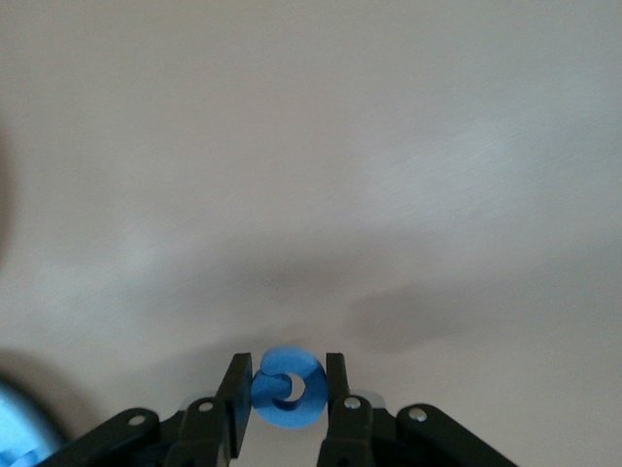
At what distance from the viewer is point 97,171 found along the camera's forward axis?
0.236 metres

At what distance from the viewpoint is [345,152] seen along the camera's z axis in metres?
0.213

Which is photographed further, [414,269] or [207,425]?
[414,269]

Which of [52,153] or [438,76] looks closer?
[438,76]

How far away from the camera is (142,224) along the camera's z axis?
23.2cm

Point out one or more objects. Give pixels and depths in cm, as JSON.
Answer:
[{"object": "round blue letter", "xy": [289, 388], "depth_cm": 14.8}]

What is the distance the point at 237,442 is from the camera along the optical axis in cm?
12.6

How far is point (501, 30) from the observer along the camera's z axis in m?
0.199

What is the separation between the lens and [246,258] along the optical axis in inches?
8.80

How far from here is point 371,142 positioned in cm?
21.1

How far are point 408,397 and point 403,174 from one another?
0.413ft

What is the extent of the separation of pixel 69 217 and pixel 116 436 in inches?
7.30

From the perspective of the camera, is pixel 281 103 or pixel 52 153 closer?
pixel 281 103

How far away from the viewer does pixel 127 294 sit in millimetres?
235

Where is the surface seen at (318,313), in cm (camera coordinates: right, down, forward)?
(0.3, 4.6, 21.9)

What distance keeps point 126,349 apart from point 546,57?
0.970 ft

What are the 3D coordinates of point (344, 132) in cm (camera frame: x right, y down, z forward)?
(1.8, -5.8, 21.3)

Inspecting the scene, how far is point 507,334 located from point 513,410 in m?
0.042
